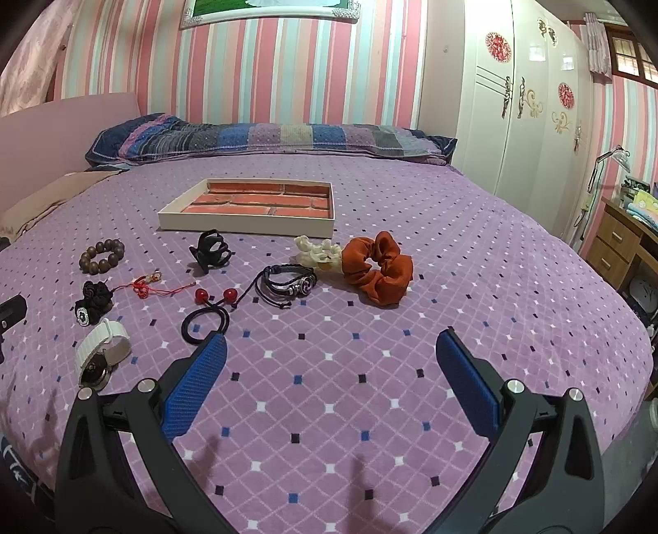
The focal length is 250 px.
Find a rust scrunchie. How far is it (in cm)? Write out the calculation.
Pixel: (385, 286)
Opposite edges: (348, 242), (407, 286)
Span in the image = sqrt((407 - 348)^2 + (286 - 242)^2) = 74 px
Physical span ≈ 8.7 cm
Distance = focal length * physical span / span in the image = 250 * 8.7 / 74 = 29.4 cm
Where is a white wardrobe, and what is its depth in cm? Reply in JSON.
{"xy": [524, 127], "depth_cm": 112.4}
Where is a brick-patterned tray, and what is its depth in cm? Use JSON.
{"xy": [268, 206], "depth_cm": 52.7}
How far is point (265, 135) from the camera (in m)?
1.139
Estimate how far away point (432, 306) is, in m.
0.282
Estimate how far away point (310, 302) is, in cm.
28.1
